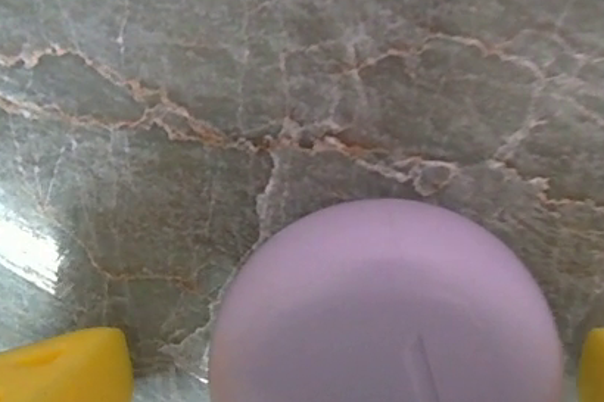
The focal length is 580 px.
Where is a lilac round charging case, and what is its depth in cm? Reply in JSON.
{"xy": [386, 355], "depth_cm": 7.5}
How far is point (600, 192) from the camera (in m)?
0.09
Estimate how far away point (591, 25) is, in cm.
8.2
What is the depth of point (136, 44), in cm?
8.3
